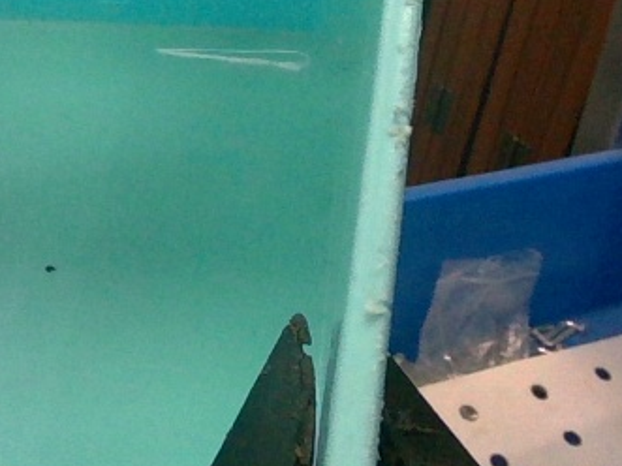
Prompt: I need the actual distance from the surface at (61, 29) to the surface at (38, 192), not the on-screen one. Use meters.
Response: Approximately 0.047 meters.

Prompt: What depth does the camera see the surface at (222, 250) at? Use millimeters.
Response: Roughly 178 millimeters from the viewpoint.

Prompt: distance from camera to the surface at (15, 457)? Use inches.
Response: That's 6.3 inches.

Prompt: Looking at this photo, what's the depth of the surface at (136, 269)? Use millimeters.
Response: Roughly 176 millimeters.

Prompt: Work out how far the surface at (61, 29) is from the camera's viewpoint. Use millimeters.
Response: About 195 millimeters.

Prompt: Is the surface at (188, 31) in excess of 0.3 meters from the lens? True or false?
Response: false

